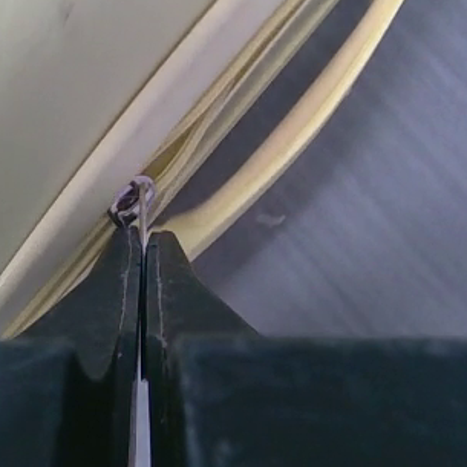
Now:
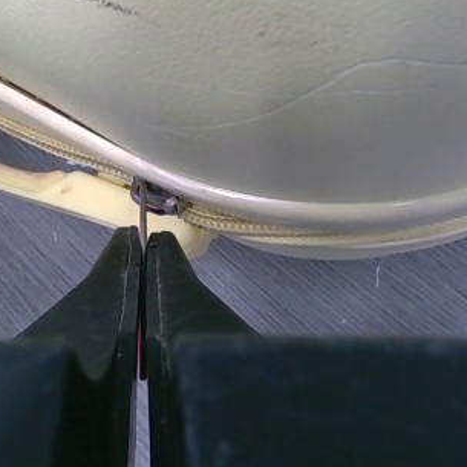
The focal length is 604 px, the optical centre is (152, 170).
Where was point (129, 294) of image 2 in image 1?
on the gripper
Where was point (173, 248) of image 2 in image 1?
on the gripper
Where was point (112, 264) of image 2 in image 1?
on the gripper
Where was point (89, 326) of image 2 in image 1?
on the gripper
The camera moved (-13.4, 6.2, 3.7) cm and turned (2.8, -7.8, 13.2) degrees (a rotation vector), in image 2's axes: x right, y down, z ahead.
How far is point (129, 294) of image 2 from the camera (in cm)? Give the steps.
Match in image 1: it moves with the camera, so can't triangulate
Estimated depth ≈ 9.9 cm
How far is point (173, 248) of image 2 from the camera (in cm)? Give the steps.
Match in image 1: it moves with the camera, so can't triangulate
Estimated depth ≈ 12.6 cm
